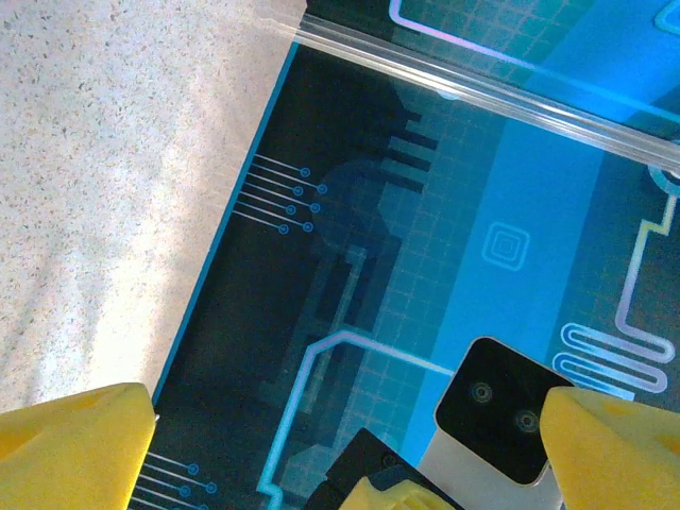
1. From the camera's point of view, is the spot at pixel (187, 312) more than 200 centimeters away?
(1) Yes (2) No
(2)
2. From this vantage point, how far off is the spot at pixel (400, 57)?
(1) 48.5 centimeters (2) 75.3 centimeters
(2)
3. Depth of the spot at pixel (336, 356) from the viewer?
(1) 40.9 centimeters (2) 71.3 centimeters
(2)
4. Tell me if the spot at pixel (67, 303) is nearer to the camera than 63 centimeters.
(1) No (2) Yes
(2)
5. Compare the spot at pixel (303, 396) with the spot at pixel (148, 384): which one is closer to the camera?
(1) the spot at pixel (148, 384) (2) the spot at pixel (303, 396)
(1)
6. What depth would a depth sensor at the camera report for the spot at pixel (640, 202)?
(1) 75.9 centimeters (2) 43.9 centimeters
(1)
